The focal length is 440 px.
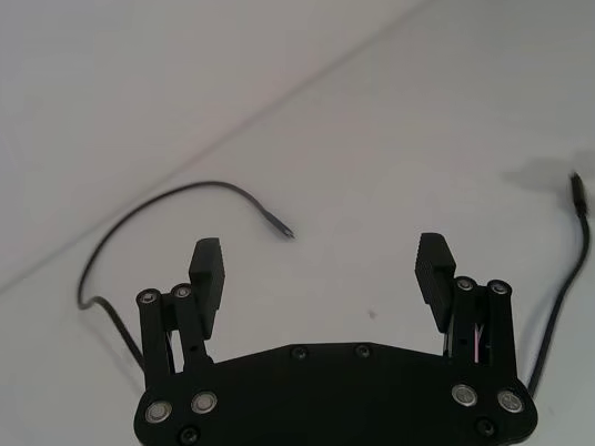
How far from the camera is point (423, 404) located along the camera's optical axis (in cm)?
9.7

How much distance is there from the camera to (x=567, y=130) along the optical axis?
42.9 cm

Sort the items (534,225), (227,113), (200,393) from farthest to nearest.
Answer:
1. (227,113)
2. (534,225)
3. (200,393)

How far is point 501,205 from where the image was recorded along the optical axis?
38.6 cm

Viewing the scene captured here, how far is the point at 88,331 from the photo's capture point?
1.355 ft

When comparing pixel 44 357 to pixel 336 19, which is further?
pixel 336 19

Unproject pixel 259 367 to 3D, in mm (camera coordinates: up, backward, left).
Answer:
(-36, -108, 9)

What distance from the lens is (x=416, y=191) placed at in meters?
0.43

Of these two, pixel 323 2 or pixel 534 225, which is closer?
pixel 534 225

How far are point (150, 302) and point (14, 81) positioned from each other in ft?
1.22

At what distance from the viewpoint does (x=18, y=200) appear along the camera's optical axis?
1.436 ft

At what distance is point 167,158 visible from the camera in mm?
538

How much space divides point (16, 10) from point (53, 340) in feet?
0.99

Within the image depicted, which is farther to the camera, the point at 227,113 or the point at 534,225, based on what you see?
the point at 227,113

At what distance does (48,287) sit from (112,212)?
0.346 ft

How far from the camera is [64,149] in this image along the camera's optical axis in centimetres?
45.4

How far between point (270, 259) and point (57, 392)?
21.4 centimetres

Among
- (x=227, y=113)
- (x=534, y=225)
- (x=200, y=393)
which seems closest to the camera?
(x=200, y=393)

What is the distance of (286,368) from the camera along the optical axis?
108 mm

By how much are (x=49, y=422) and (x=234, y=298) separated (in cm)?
17.3

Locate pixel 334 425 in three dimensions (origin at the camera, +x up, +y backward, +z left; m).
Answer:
(-0.044, -0.094, -0.008)

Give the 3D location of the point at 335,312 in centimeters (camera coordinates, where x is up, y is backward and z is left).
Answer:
(-7.5, -36.4, -3.2)

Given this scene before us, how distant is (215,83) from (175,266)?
0.24m
